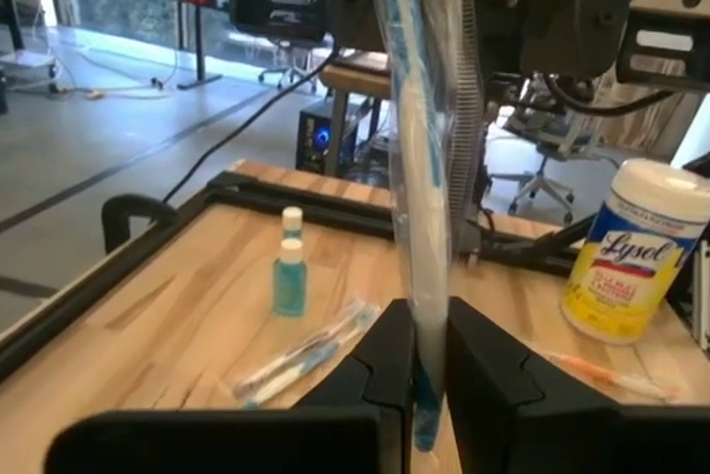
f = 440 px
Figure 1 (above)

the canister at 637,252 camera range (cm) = 49.0
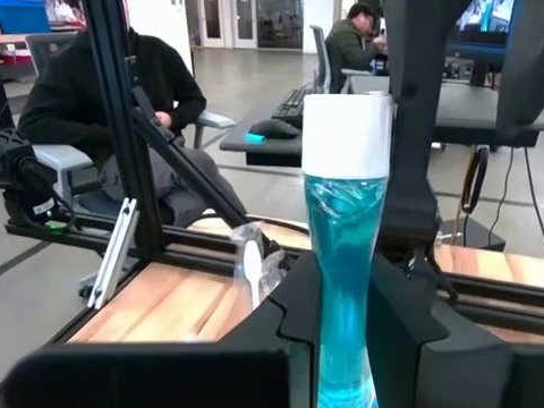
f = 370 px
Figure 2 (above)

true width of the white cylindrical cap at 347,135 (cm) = 2.1
